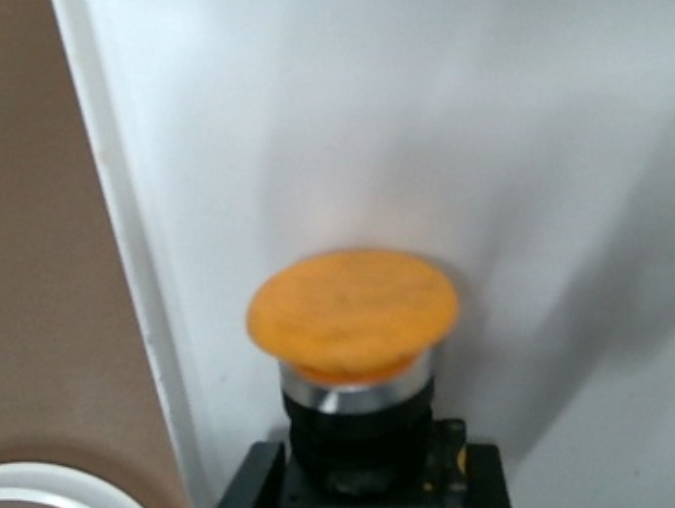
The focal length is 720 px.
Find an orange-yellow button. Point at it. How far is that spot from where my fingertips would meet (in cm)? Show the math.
Where the fingertips would meet: pixel (378, 486), depth ≈ 16.4 cm
Orange-yellow button: pixel (349, 316), depth ≈ 12.8 cm
Ahead = object depth − fingertip depth = 12.8 − 16.4 = -3.6 cm
Right of the fingertips ≈ -0.3 cm
Down from the fingertips ≈ -4.4 cm
Total distance = √(ahead² + right² + down²) = √((-3.6)² + (-0.3)² + (-4.4)²) = 5.7 cm
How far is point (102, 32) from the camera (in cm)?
13.5
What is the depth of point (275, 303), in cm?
13.2
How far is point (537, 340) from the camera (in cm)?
15.6
